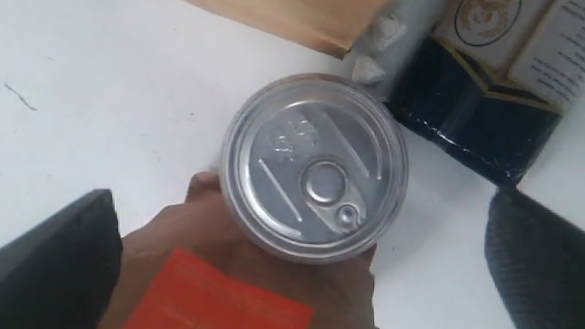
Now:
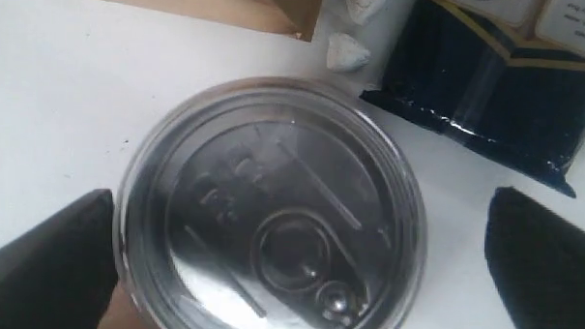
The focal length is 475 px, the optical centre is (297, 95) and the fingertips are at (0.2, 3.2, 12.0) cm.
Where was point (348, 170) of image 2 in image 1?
[365, 138]
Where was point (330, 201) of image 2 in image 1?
[351, 156]
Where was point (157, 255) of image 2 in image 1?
[241, 173]
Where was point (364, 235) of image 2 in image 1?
[369, 179]
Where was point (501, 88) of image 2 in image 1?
[478, 112]
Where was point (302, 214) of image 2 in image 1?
[333, 161]
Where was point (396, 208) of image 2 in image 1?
[392, 163]
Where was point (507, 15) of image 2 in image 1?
[489, 60]
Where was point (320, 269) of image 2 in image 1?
[339, 195]
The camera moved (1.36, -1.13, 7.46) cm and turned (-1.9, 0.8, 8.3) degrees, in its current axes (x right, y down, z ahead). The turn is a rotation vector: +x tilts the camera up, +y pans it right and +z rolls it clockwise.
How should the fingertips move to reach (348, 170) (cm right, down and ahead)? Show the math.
In image 1: (365, 138)
Lens distortion: small
Without the rotation = (365, 138) rotated by (1.9, -0.8, -8.3) degrees = (362, 112)
Shift in y = 112 - 170 = -58 px
Pixels from centre = 112 - 95 = 17 px
Depth = (focal length * move down - pixels from centre * move ahead) / shift = (475 * (-1.13) - 17 * 7.46) / (-58) = (-536.75 - 126.82) / (-58) = -663.57 / (-58) = 11.4 cm
Right of the camera = (x - centre x) * depth / focal length = (348 - 297) * 11.4 / 475 = 1.2 cm
Down from the camera = (y - centre y) * depth / focal length = (170 - 95) * 11.4 / 475 = 1.8 cm
From the fingertips = (right, down, depth) - fingertips = (1.2, 1.8, 11.4) - (0.2, 3.2, 12.0) = (1.0, -1.4, -0.6) cm
If I closed now, would that point be between the fingertips? maybe
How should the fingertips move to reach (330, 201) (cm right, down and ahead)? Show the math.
In image 1: (351, 156)
Lens distortion: small
Without the rotation = (351, 156) rotated by (1.9, -0.8, -8.3) degrees = (351, 132)
Shift in y = 132 - 201 = -69 px
Pixels from centre = 132 - 95 = 37 px
Depth = (focal length * move down - pixels from centre * move ahead) / shift = (475 * (-1.13) - 37 * 7.46) / (-69) = (-536.75 - 276.02) / (-69) = -812.77 / (-69) = 11.8 cm
Right of the camera = (x - centre x) * depth / focal length = (330 - 297) * 11.8 / 475 = 0.8 cm
Down from the camera = (y - centre y) * depth / focal length = (201 - 95) * 11.8 / 475 = 2.6 cm
From the fingertips = (right, down, depth) - fingertips = (0.8, 2.6, 11.8) - (0.2, 3.2, 12.0) = (0.6, -0.6, -0.2) cm
If I closed now, would that point be between the fingertips? yes
